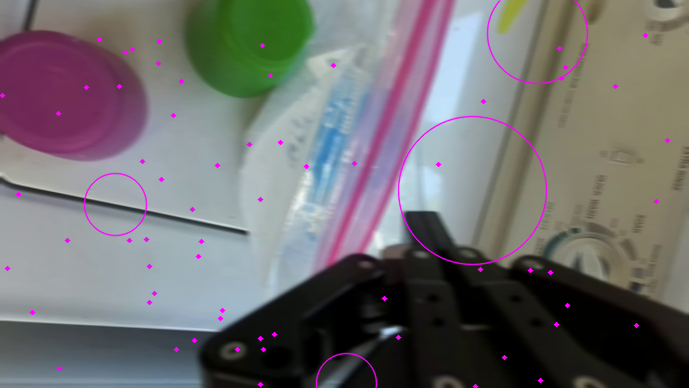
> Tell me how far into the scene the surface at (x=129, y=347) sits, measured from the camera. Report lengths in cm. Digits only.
34.8
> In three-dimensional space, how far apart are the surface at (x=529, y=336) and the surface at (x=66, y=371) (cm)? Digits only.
36.6
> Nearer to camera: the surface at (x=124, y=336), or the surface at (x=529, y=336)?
surface at (x=529, y=336)
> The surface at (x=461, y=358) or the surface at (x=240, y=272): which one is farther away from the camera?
surface at (x=240, y=272)
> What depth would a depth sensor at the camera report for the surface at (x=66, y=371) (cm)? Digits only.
31.5
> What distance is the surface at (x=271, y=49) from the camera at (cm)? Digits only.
22.5
